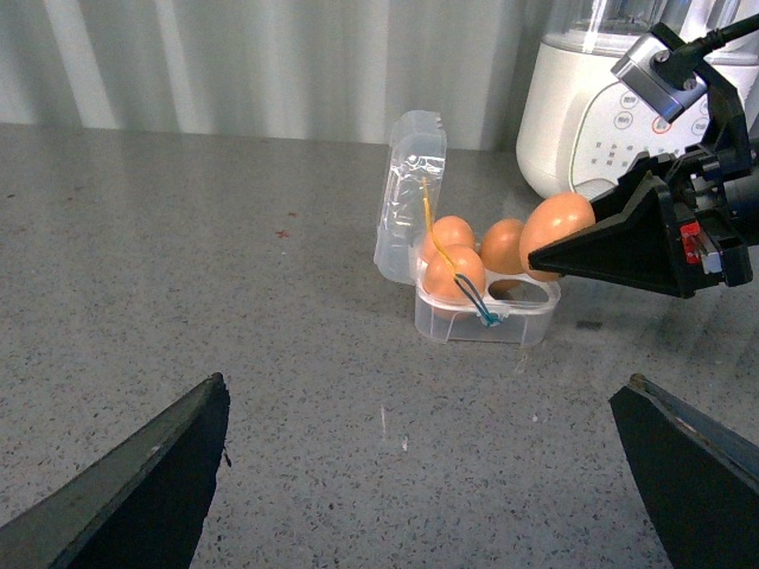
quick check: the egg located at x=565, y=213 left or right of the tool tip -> right
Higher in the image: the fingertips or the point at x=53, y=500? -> the fingertips
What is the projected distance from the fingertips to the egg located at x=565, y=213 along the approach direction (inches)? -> 7.6 inches
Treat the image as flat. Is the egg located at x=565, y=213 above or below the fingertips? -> above
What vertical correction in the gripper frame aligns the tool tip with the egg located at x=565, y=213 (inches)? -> down: 1.3 inches
